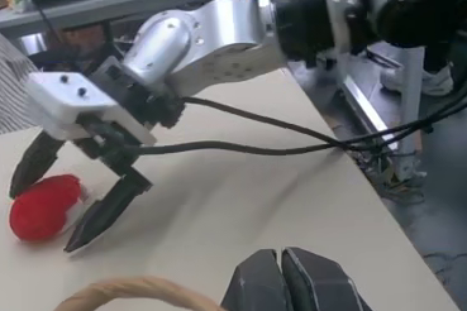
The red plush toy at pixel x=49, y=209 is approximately 44 mm in width.
